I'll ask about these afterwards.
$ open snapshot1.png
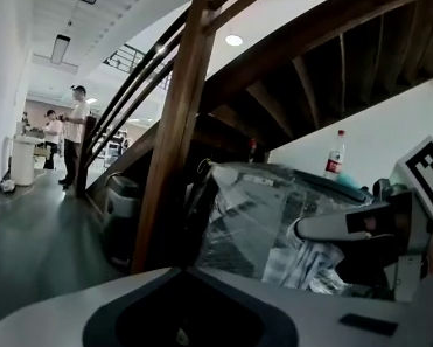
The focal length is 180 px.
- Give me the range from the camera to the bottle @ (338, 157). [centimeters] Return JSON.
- {"result_cm": 72}
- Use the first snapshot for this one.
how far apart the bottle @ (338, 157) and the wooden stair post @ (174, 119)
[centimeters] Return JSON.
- {"result_cm": 81}
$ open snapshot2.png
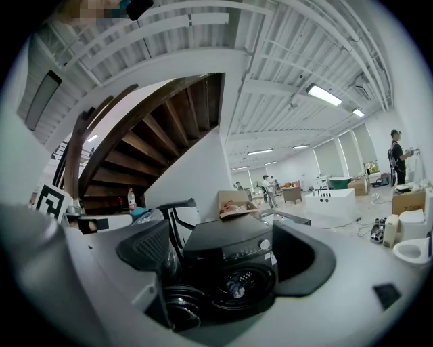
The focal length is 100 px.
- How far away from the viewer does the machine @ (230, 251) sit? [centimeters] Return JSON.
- {"result_cm": 50}
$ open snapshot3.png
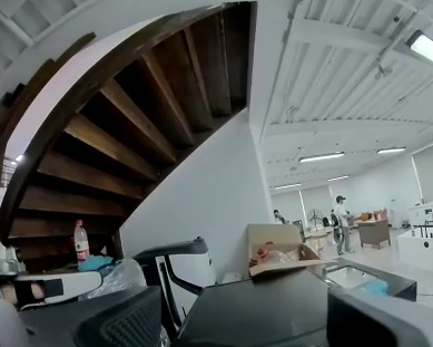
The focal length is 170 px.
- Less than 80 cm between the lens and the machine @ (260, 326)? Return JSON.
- {"result": true}
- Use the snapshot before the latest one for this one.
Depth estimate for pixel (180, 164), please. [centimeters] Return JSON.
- {"result_cm": 194}
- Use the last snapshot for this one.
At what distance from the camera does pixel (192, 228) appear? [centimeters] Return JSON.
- {"result_cm": 175}
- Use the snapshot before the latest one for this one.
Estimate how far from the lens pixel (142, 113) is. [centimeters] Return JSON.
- {"result_cm": 71}
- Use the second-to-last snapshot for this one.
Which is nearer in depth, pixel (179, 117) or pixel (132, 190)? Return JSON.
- {"result": "pixel (179, 117)"}
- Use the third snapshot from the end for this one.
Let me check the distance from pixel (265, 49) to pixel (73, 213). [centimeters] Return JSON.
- {"result_cm": 244}
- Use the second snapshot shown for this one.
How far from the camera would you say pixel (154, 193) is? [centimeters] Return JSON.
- {"result_cm": 181}
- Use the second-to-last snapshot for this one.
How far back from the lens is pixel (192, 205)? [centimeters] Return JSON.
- {"result_cm": 147}
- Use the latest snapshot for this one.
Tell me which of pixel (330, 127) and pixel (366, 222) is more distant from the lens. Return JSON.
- {"result": "pixel (366, 222)"}
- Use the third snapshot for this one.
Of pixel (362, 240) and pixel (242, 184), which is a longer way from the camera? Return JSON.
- {"result": "pixel (362, 240)"}
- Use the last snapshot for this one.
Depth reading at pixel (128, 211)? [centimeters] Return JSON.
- {"result_cm": 181}
